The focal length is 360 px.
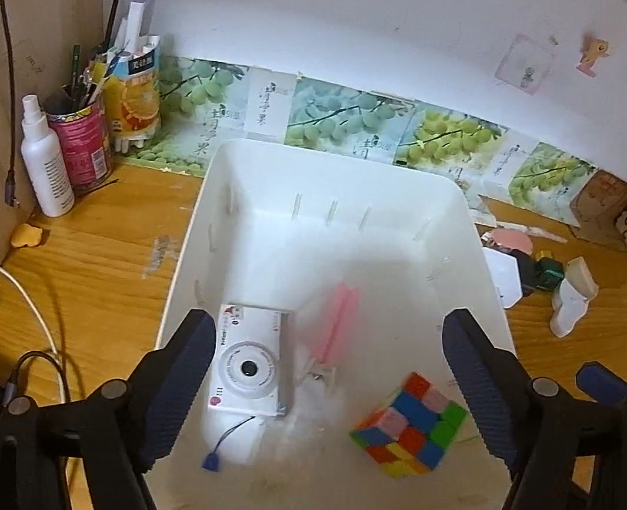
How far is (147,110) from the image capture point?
36.3 centimetres

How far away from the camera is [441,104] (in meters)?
0.420

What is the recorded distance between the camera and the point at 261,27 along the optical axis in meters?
0.353

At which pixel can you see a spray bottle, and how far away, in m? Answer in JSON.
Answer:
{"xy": [46, 162], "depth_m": 0.265}

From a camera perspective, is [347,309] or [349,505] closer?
[349,505]

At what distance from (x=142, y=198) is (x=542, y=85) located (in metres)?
0.527

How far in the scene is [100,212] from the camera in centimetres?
33.5

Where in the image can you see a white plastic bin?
[207,203]

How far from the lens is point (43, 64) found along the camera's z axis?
24.6 centimetres

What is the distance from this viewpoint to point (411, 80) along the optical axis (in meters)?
0.397

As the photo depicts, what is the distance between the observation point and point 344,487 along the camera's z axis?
0.226 m

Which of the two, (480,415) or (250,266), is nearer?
(480,415)

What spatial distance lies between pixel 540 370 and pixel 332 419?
0.238 m

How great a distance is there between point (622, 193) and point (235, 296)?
27.95 inches

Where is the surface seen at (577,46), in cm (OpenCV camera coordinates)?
(35.0, -26.6, 32.1)

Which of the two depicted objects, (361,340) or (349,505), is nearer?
(349,505)

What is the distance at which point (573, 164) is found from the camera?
46.6 centimetres

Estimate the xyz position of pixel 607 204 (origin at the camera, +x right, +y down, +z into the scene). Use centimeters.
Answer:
(57.9, -8.3, 53.1)

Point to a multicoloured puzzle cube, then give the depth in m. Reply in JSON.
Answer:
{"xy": [407, 426], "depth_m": 0.214}

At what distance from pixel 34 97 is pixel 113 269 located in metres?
0.178
